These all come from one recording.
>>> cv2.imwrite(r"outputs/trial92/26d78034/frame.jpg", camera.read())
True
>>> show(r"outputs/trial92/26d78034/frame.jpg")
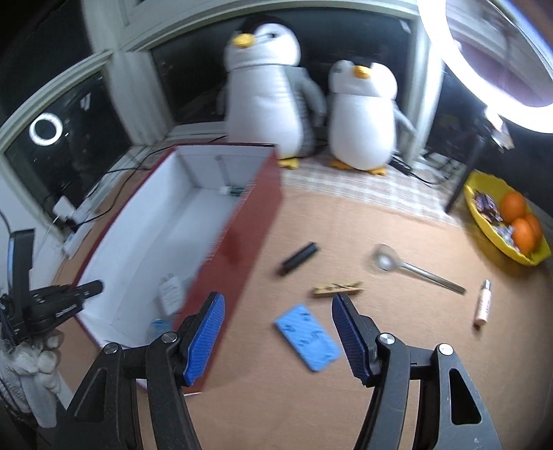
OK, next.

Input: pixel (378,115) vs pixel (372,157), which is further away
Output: pixel (372,157)
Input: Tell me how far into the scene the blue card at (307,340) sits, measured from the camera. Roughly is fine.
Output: 9 inches
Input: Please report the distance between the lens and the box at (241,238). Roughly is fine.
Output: 9 inches
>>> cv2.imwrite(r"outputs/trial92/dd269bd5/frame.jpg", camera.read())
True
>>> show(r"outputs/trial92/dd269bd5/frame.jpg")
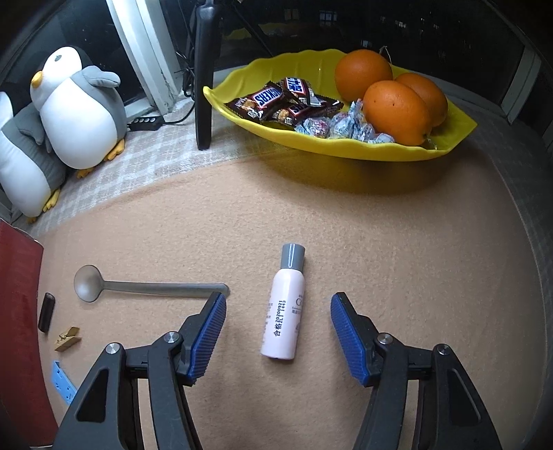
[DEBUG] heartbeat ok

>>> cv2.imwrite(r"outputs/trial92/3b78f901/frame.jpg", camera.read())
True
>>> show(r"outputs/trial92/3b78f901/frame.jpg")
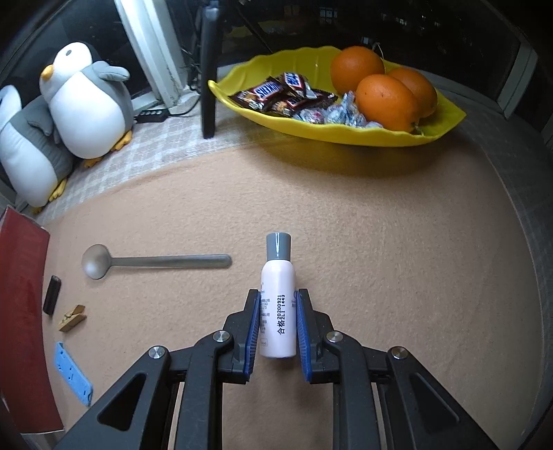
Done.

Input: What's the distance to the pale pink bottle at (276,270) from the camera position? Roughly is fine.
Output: 5 inches
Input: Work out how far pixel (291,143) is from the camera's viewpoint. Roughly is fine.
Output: 8 inches
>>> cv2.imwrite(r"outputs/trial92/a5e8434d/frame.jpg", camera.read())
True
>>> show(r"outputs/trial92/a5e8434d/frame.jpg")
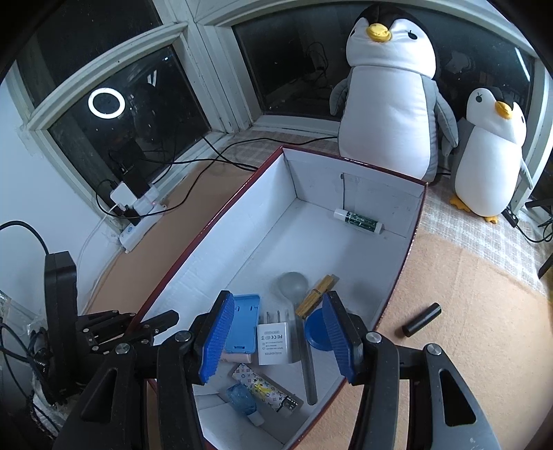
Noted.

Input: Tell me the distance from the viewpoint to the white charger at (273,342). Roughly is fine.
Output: 8 inches
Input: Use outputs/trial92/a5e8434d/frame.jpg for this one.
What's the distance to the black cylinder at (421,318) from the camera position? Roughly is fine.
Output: 7 inches
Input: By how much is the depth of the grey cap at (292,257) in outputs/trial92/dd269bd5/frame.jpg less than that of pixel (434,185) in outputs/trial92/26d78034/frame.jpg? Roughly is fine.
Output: 8 inches
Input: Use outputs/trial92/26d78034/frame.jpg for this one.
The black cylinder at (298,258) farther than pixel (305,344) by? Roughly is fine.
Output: 2 inches
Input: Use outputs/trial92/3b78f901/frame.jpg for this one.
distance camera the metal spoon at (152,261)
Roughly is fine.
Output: 6 inches
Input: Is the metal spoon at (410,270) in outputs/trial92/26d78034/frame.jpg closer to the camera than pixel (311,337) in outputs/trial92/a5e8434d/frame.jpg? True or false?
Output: false
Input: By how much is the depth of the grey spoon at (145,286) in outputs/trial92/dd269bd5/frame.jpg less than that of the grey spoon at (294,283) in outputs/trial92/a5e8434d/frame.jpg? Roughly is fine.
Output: 5 inches
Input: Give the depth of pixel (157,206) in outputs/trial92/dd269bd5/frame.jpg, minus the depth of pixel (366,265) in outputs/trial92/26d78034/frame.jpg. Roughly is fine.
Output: -4 inches
